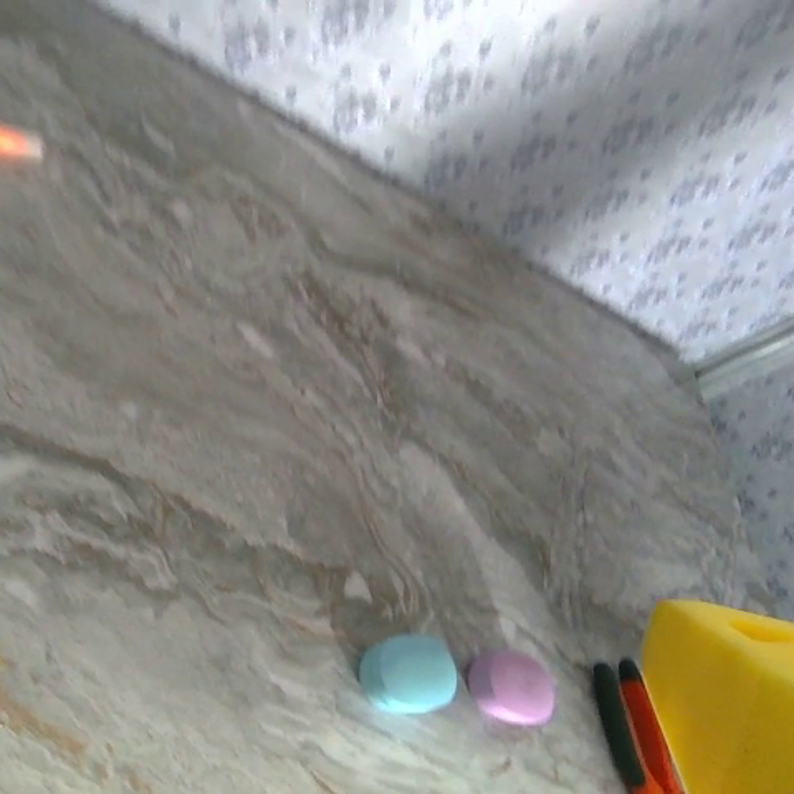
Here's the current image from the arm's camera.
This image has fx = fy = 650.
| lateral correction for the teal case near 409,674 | Right |
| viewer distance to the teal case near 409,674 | 36.9 centimetres |
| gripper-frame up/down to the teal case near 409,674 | Down: 23.0 centimetres |
